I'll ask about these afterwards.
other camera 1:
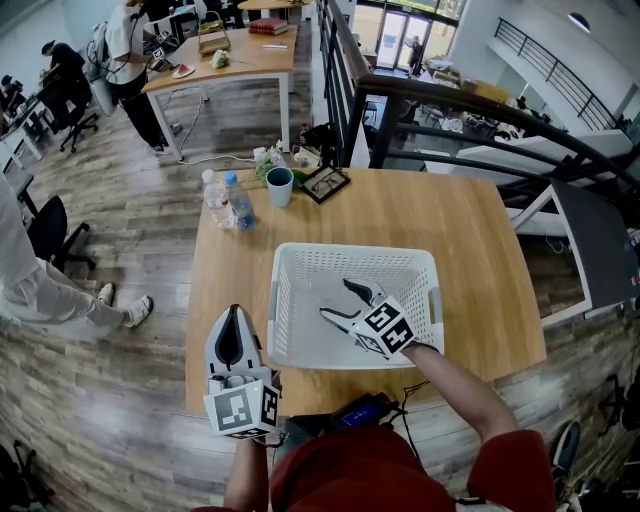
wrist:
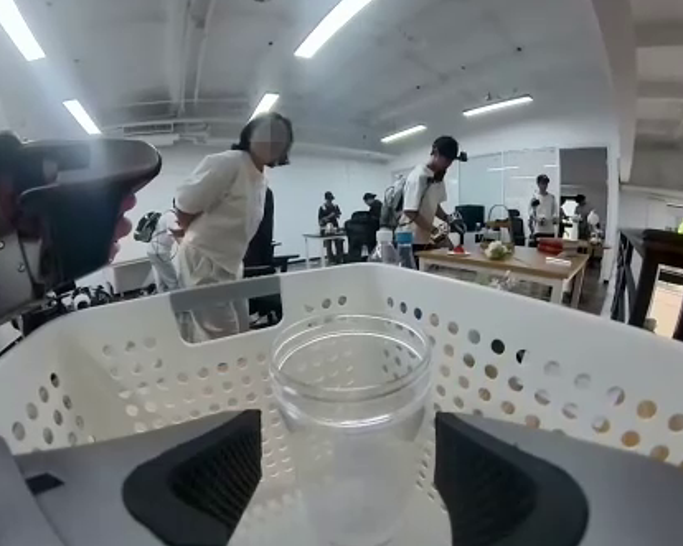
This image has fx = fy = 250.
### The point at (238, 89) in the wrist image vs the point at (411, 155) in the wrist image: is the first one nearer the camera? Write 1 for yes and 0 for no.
1

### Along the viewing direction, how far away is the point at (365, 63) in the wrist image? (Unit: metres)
around 3.52 metres

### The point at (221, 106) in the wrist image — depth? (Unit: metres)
around 4.14 metres

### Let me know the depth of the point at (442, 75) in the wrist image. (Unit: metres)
around 3.72 metres

